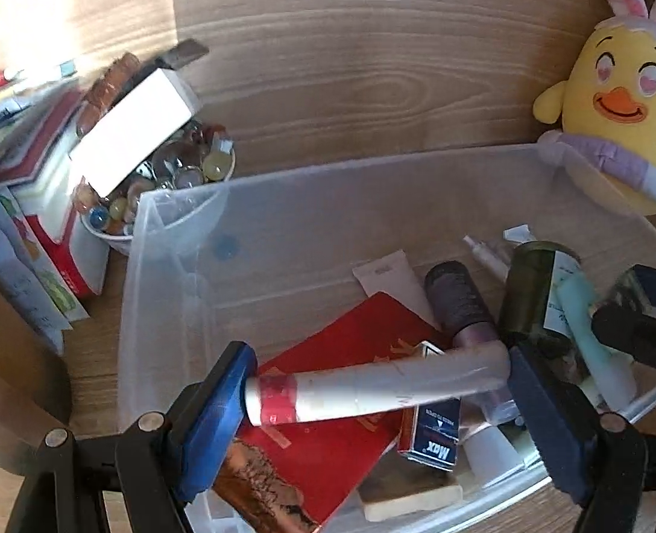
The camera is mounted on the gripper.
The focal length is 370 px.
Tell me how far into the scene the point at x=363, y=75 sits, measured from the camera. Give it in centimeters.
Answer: I'd say 26 centimeters.
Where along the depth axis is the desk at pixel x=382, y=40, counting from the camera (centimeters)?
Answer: Roughly 24 centimeters from the viewpoint.
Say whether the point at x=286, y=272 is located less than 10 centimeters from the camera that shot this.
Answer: no
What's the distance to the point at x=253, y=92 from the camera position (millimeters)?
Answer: It's roughly 246 millimeters from the lens.
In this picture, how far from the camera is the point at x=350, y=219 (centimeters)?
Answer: Roughly 20 centimeters from the viewpoint.
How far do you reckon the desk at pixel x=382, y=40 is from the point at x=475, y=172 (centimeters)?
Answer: My estimate is 13 centimeters.
